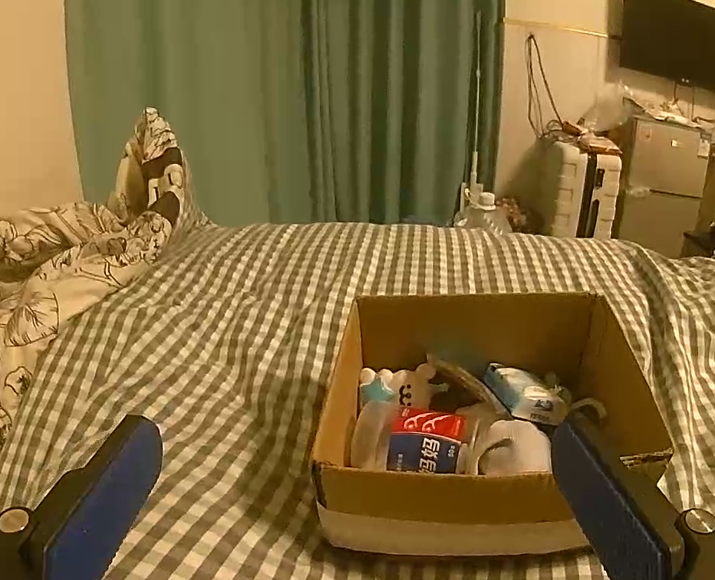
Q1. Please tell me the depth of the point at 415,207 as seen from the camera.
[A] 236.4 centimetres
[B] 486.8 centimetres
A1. [A]

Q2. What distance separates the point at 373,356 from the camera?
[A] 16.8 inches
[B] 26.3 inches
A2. [A]

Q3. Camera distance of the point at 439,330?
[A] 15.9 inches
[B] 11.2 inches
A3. [A]

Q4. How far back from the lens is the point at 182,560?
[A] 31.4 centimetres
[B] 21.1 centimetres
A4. [B]

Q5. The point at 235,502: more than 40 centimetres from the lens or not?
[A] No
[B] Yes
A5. [A]

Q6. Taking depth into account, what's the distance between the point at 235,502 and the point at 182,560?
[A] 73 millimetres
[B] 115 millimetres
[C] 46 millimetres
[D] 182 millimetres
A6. [A]

